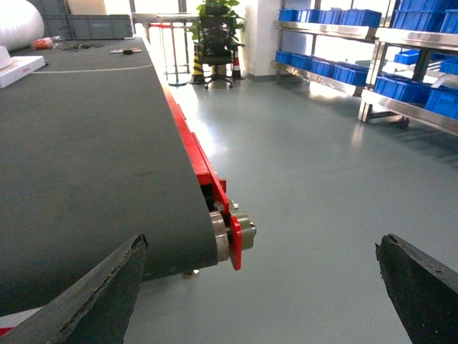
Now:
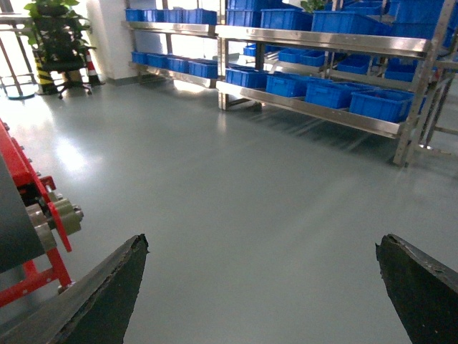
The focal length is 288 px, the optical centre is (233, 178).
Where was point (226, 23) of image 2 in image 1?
[391, 25]
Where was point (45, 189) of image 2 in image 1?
[224, 195]
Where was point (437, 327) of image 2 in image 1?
on the gripper
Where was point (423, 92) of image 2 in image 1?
out of view
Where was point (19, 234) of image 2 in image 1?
[203, 241]
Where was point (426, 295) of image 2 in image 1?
on the gripper
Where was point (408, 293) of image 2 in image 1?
on the gripper
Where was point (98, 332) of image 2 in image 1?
on the gripper
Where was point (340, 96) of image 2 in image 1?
out of view
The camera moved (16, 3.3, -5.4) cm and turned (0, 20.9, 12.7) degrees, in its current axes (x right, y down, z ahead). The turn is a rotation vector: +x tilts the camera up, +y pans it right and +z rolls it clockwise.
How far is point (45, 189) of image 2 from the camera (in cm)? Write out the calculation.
In image 1: (224, 195)
Lens distortion: small
Without the rotation = (224, 195) rotated by (0, -20.9, -12.7) degrees = (118, 210)
Disparity in x = 118 - 45 = 73 px
Pixels from centre = 118 - 233 = -115 px
Depth = (focal length * move right - pixels from centre * move ahead) / disparity = (288 * 16 - (-115) * (-5.4)) / 73 = (4608 - 621) / 73 = 3987 / 73 = 54.6 cm
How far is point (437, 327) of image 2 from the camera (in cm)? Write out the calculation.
In image 1: it moves with the camera, so can't triangulate
Estimated depth ≈ 7.4 cm
